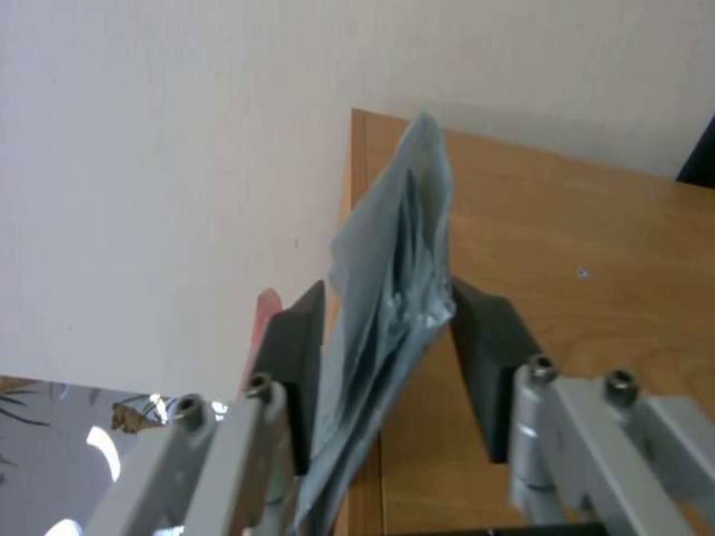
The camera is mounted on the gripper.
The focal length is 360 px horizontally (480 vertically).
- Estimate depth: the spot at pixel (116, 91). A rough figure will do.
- About 36 cm.
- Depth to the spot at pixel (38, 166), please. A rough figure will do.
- About 40 cm.
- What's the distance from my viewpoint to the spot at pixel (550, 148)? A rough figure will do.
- About 41 cm.
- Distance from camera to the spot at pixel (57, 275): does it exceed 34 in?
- No.
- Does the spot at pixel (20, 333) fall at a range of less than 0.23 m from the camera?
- No.
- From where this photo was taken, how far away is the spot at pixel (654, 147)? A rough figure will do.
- About 41 cm.
